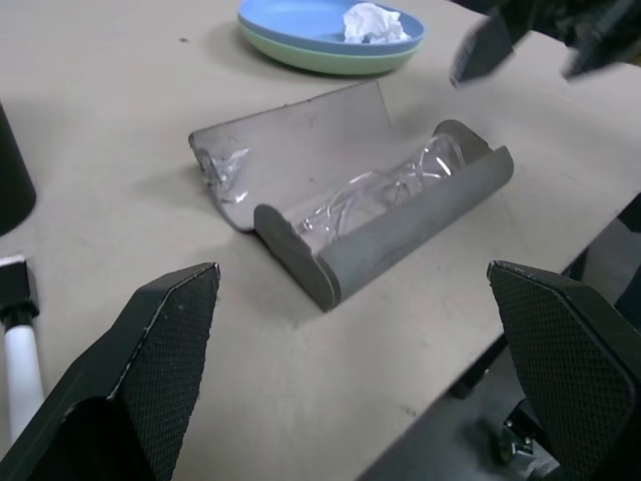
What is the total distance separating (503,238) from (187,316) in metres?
0.193

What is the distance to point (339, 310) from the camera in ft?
0.573

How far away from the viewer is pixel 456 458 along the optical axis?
85.8 cm

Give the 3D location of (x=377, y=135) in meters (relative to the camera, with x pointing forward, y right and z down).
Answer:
(0.288, 0.039, -0.076)

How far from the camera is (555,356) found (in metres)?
0.074

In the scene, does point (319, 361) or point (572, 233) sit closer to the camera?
point (319, 361)

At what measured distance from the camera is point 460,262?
206 mm

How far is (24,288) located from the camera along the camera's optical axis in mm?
150

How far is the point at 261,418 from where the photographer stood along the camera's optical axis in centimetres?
13.6

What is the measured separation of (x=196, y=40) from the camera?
38.6 centimetres

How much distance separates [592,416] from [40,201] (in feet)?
0.786

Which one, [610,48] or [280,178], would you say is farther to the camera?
[280,178]

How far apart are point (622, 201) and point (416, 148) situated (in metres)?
0.146

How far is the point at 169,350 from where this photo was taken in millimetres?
72

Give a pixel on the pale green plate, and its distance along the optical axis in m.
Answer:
(330,62), 0.343 m

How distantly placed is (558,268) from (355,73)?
24.4 cm

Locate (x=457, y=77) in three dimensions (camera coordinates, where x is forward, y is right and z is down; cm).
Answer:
(22.6, 7.7, -9.3)

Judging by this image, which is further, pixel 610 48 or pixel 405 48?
pixel 405 48

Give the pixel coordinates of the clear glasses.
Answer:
(372, 190)

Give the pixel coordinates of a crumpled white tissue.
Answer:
(372, 20)
